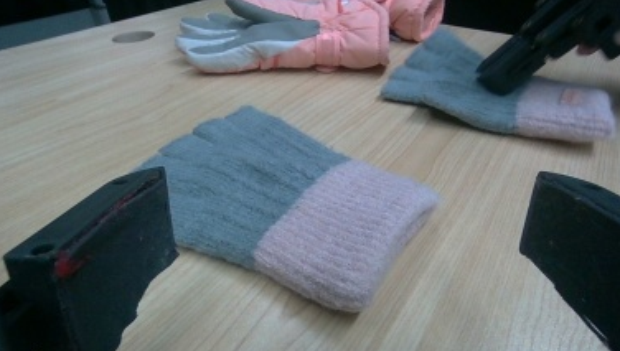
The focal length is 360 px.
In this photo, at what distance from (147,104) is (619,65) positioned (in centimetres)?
43.3

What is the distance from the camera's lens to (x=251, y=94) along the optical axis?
30.0 cm

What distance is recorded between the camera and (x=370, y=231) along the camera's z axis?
15.0 cm

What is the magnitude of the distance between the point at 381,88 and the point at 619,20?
0.149 meters

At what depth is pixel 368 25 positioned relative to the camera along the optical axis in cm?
30.7

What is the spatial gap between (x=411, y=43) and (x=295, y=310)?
0.344m

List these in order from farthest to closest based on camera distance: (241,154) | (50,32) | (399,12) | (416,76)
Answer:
(50,32) → (399,12) → (416,76) → (241,154)

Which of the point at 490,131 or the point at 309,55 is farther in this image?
the point at 309,55

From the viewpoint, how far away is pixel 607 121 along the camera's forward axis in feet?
0.719

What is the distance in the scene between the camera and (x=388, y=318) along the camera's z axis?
0.139 metres

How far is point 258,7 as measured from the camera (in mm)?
348

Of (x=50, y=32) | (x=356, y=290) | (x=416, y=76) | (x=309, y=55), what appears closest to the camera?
(x=356, y=290)

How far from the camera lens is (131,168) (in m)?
0.221

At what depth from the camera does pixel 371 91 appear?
0.299 meters

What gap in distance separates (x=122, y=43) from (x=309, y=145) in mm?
330

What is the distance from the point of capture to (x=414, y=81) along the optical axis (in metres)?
0.287

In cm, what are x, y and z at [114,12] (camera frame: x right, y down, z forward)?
(-91.1, -76.2, 165.6)

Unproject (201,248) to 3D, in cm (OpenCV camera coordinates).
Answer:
(-4.9, 3.3, 16.4)

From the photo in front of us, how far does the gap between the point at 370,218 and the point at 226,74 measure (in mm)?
237

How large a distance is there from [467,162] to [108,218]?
0.203 meters

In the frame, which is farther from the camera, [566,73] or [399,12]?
[399,12]

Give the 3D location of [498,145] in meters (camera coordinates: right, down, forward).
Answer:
(0.123, -0.019, 0.231)

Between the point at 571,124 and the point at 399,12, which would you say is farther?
the point at 399,12
